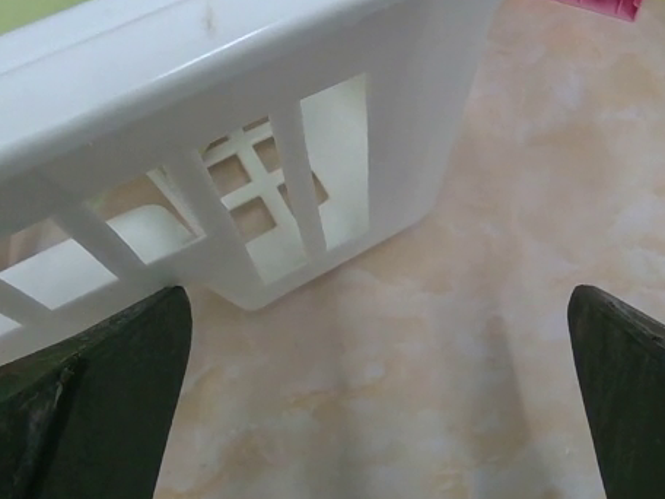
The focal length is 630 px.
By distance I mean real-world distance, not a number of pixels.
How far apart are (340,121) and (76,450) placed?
151mm

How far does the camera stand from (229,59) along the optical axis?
70mm

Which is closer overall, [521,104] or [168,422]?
[168,422]

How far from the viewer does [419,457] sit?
18.7 centimetres

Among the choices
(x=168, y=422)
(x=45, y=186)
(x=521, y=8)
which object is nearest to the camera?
(x=45, y=186)

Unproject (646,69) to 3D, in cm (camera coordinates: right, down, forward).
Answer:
(12.6, -7.2, 23.8)

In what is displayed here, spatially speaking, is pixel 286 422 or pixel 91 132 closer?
pixel 91 132

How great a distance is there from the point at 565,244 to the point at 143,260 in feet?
0.458

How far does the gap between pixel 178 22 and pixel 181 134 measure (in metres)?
0.033

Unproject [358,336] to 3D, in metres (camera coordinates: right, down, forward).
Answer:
(0.009, 0.028, 0.205)

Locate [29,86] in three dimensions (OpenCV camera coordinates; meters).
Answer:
(-0.031, -0.017, 0.068)

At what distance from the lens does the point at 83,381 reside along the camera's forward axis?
101 millimetres

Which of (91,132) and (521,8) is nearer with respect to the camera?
(91,132)

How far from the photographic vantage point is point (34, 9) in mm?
154

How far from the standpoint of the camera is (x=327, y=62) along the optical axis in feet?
0.334

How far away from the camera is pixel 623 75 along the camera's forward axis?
0.238m

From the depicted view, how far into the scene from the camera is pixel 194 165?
0.111 meters

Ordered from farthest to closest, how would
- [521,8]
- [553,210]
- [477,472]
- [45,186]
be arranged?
[521,8] > [553,210] > [477,472] > [45,186]

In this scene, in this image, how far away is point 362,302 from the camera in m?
0.210

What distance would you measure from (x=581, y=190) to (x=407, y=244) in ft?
0.218

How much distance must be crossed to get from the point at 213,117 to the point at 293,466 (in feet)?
0.405

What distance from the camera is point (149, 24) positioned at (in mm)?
70

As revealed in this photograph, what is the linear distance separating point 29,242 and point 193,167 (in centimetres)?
12.9
